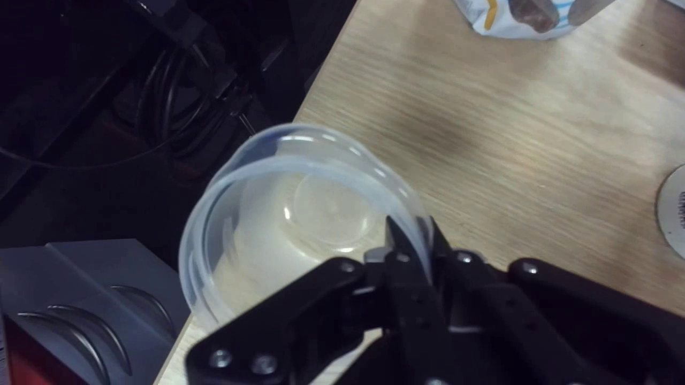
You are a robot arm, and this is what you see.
(1) The spot at [352, 272] — depth? I need it in m. Just the number.
Solution: 0.12
(2) how far away is the spot at [585, 259] from the spot at [472, 246]
I need it in m. Just the number.
Solution: 0.07
(3) 0.08 m: is the spot at [469, 253] farther than that from the camera? Answer yes or no.
Solution: yes
(4) Taking 0.1 m as the threshold, is the spot at [585, 259] beyond it from the camera? Answer yes or no.
Solution: yes
(5) which of the spot at [322, 334] and the spot at [542, 218] does the camera see from farther away
Solution: spot at [542, 218]
